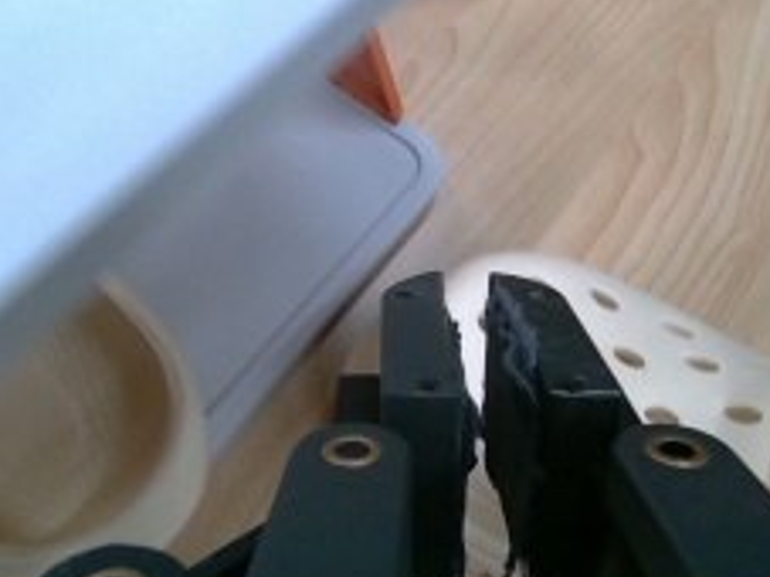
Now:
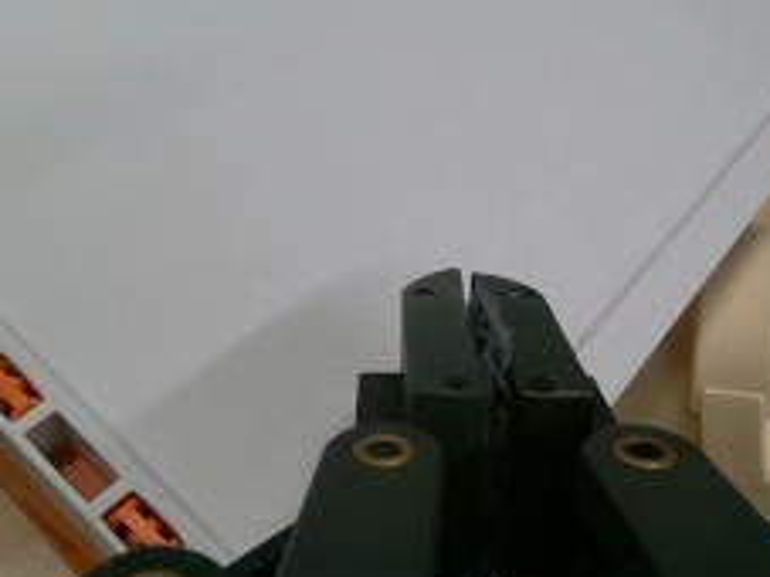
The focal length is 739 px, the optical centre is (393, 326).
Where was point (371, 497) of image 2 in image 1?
on the gripper
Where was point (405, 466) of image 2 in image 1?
on the gripper
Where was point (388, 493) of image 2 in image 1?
on the gripper
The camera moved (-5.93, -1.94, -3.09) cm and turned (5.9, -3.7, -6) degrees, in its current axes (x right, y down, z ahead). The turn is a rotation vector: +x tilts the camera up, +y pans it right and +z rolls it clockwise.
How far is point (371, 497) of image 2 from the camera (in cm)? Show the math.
Match in image 1: it moves with the camera, so can't triangulate
Estimated depth ≈ 6.5 cm
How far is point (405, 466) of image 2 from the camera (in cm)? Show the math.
Match in image 1: it moves with the camera, so can't triangulate
Estimated depth ≈ 6.9 cm
